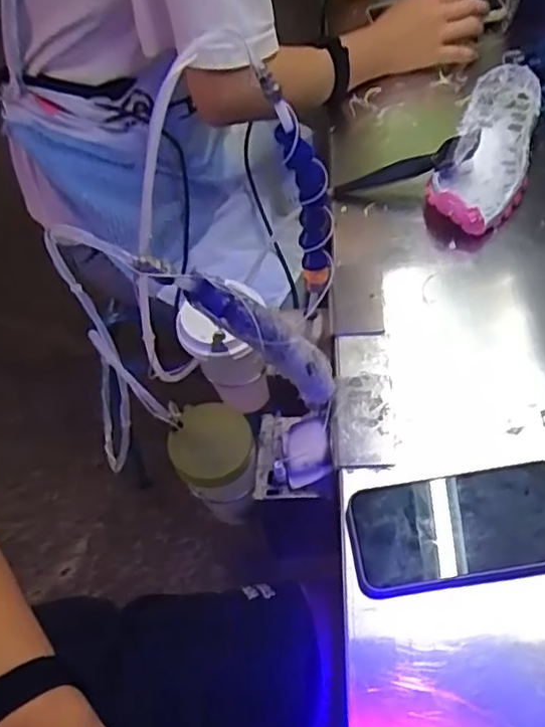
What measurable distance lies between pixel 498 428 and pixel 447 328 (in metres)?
0.11

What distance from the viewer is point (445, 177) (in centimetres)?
64.1

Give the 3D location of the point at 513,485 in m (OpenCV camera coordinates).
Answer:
(0.180, 0.091, 0.440)

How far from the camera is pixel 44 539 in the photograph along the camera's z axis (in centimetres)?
135.2

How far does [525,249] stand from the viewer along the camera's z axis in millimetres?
604

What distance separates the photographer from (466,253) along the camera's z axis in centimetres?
61.1

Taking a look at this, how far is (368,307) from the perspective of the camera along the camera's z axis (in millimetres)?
581

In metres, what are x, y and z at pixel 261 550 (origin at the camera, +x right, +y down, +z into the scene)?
(-0.021, 0.384, 1.216)

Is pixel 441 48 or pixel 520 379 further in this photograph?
pixel 441 48

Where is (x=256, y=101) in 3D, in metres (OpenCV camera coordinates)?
(-0.015, -0.271, 0.682)

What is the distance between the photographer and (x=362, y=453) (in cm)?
47.9

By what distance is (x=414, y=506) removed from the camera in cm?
43.6

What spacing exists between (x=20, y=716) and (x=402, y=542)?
26.3cm

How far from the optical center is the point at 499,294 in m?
0.57

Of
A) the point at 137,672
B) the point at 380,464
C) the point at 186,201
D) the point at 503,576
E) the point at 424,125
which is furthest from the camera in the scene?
the point at 186,201

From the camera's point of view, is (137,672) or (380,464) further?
(137,672)

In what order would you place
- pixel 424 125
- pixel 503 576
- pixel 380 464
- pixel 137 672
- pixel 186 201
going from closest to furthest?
1. pixel 503 576
2. pixel 380 464
3. pixel 137 672
4. pixel 424 125
5. pixel 186 201

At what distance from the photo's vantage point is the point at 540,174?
67.3 cm

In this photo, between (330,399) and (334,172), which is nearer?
(330,399)

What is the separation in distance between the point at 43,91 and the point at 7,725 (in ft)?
2.38

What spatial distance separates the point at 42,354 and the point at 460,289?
4.681ft

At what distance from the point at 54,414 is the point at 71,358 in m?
0.23

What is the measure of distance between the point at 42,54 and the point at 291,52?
314 millimetres
